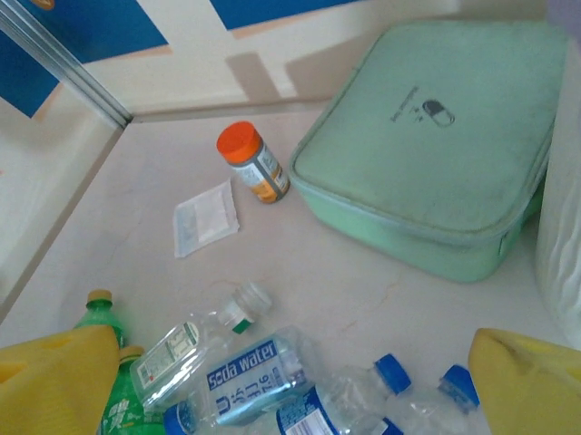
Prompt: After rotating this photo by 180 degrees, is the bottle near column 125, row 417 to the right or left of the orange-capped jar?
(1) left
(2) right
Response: (2) right

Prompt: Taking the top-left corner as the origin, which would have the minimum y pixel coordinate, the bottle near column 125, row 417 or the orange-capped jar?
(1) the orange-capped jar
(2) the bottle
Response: (1) the orange-capped jar

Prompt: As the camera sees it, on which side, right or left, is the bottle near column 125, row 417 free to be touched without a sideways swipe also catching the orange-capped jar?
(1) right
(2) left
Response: (2) left

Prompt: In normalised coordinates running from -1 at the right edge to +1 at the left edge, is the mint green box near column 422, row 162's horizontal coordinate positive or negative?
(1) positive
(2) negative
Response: (2) negative

